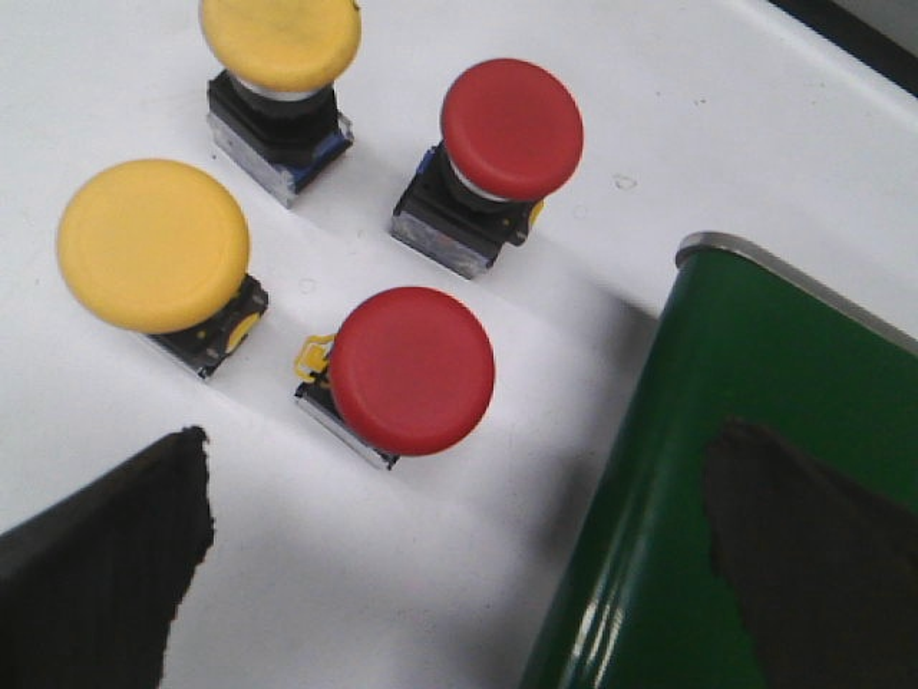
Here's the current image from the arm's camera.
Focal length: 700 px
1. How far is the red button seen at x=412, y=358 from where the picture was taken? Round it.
Close to 16 centimeters.
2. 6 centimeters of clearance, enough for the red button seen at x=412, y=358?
yes
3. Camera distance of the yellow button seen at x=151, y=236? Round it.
Somewhere near 15 centimeters.
